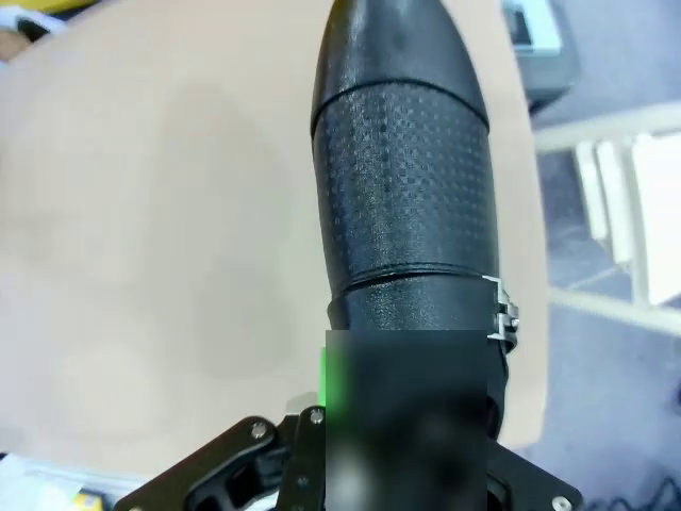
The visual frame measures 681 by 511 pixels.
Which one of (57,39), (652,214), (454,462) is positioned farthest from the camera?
(652,214)

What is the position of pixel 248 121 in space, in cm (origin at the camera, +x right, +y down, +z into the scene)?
(-8.1, -12.3, 31.9)

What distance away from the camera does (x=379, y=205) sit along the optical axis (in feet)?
0.379

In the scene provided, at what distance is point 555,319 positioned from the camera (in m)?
1.218

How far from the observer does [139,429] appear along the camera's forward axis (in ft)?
1.321

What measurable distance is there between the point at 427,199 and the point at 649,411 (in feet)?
6.518

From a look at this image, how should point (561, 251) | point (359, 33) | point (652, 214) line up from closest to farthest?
point (359, 33), point (652, 214), point (561, 251)

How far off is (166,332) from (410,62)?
351mm

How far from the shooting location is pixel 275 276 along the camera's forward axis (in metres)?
0.348

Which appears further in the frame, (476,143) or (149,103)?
(149,103)

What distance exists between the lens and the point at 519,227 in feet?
1.073

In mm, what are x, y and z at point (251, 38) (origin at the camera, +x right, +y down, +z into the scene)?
(-80, -200, 301)

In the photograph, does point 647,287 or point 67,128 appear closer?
point 67,128

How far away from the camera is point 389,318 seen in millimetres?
110

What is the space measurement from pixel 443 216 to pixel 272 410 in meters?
0.333

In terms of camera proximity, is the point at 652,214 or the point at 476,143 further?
the point at 652,214

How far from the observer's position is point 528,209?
1.060 ft

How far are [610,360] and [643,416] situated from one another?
0.481 metres

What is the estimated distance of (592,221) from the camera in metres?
1.003

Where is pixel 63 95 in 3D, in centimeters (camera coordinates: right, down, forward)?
(-30.3, -18.2, 31.5)

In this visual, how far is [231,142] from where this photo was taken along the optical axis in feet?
1.059

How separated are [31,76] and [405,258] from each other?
0.485 m

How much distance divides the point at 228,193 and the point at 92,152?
0.535 ft
